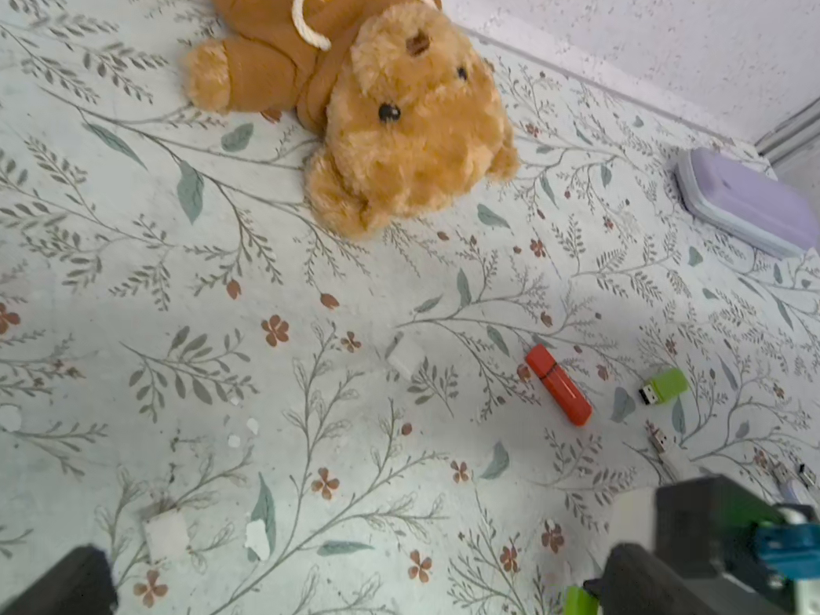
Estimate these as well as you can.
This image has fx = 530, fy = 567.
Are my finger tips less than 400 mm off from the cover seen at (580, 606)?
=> yes
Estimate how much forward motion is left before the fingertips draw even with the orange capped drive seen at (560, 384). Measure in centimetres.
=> 22.1
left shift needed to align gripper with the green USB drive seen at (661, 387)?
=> no
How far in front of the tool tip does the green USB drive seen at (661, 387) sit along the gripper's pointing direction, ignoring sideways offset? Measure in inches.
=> 10.3
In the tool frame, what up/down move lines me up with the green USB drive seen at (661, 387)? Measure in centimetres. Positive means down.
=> +16.7
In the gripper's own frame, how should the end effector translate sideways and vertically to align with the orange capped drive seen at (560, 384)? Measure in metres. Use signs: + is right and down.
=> [+0.127, +0.133]
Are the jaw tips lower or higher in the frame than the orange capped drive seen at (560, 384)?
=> lower
